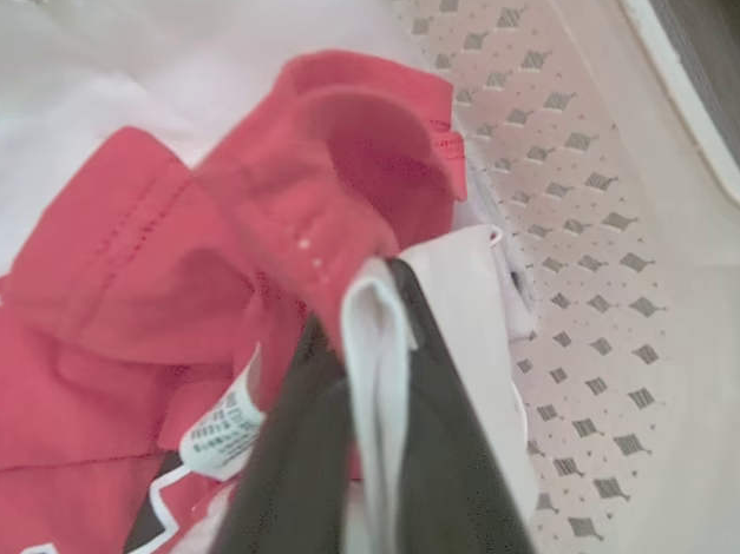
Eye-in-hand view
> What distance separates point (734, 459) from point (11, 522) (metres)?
Best guess: 0.183m.
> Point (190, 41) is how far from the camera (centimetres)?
Point (190, 41) sits about 16.6cm away.
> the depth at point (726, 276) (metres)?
It's about 0.147m away.
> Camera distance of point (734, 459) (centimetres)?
Somewhere near 14.5cm.
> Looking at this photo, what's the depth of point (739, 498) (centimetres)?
Estimated at 14.1cm.
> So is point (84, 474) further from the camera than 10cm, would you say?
yes
